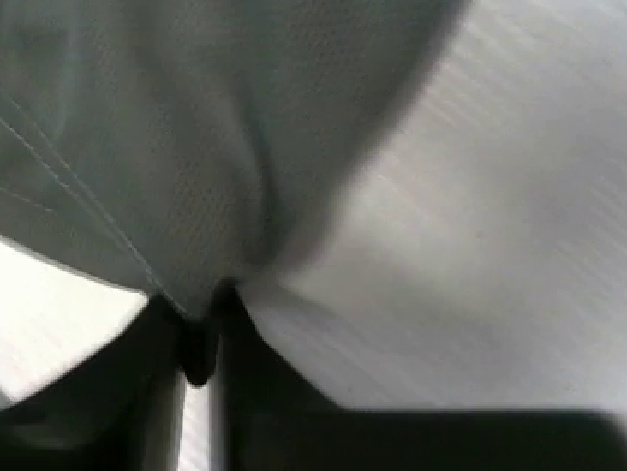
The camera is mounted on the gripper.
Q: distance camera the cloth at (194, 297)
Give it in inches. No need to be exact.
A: Its depth is about 6 in.
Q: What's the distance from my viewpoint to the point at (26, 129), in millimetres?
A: Maybe 151 mm.
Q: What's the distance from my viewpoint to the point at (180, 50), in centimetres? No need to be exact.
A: 13 cm or so.
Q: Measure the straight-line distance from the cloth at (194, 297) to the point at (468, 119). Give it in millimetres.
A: Best guess: 67 mm.
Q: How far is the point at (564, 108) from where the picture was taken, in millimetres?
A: Maybe 113 mm.
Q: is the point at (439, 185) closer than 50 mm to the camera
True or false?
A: false
